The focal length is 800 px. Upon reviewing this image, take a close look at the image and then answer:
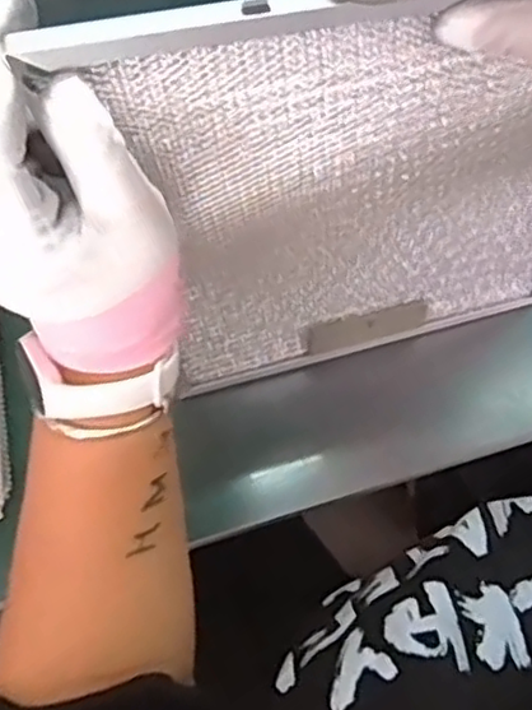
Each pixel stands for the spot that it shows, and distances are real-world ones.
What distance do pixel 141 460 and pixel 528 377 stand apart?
1.075ft

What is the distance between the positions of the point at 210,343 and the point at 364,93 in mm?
243

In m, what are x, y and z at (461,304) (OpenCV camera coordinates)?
(0.142, -0.038, 0.571)

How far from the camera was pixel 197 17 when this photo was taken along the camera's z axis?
0.267m

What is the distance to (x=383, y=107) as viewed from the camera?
330 mm

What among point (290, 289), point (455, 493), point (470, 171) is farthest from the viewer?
point (455, 493)

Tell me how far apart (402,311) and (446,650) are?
0.277m

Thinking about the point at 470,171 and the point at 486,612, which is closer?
the point at 486,612

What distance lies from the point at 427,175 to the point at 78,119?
0.619ft

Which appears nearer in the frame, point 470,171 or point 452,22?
point 452,22

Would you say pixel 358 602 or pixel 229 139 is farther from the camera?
pixel 358 602

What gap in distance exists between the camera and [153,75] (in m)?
0.287

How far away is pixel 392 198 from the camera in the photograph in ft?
1.331

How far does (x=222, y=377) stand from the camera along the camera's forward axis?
1.892ft

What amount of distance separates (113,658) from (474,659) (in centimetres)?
16.6

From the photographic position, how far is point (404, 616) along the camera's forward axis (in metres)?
0.332

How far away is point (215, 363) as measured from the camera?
559 millimetres

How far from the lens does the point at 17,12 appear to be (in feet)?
0.897

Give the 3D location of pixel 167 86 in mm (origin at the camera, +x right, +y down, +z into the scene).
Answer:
(-38, -102, 294)

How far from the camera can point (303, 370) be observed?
592 mm

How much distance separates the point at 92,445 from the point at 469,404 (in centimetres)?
31.7

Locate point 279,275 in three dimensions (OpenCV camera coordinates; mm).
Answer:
(8, -47, 463)

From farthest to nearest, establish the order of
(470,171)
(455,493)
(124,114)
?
1. (455,493)
2. (470,171)
3. (124,114)
